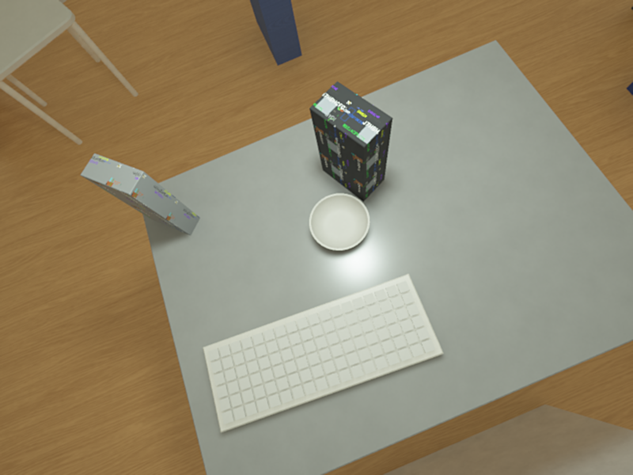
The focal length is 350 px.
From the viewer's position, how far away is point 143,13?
79.95 inches

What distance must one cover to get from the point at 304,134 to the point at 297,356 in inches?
16.31

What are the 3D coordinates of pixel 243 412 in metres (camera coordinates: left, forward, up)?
(0.111, 0.524, -0.266)

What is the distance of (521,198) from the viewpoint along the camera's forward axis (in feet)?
1.937

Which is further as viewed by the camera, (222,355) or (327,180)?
(327,180)

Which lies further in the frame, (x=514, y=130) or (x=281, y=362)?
(x=514, y=130)

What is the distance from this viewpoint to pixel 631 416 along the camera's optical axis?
1144mm

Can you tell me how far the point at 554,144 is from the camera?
61.3 cm

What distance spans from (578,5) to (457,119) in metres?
1.686

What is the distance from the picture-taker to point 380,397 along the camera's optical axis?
0.523 m

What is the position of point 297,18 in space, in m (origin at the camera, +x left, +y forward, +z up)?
(0.105, 1.870, 1.184)

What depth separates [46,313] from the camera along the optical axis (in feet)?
4.981

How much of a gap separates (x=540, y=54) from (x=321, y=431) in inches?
74.63

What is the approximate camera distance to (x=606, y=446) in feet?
2.566

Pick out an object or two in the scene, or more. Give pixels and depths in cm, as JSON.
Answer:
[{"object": "keyboard", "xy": [319, 352], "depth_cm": 54.0}, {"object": "box", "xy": [140, 193], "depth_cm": 49.2}, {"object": "bowl", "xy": [339, 222], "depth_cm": 61.3}]

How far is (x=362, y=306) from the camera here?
1.807 feet

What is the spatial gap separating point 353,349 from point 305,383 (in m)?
0.089

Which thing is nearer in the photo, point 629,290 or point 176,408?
point 629,290
